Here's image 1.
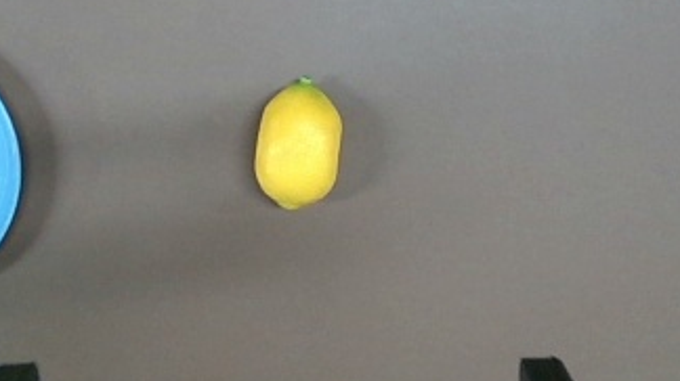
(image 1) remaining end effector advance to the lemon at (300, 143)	38.5 cm
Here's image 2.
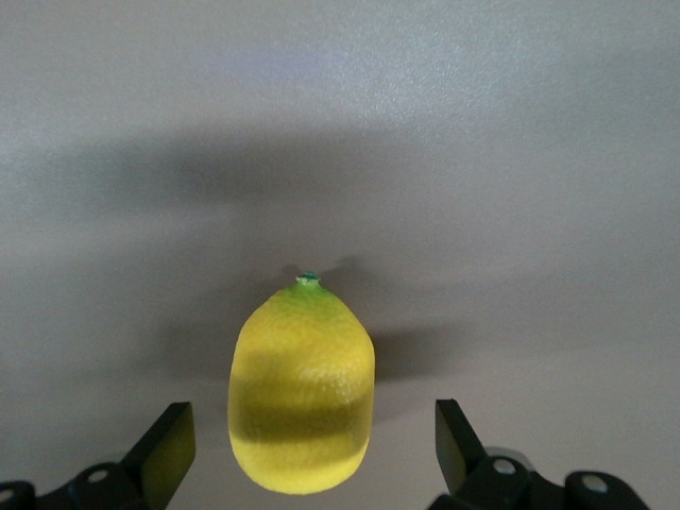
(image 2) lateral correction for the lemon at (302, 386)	0.4 cm to the left
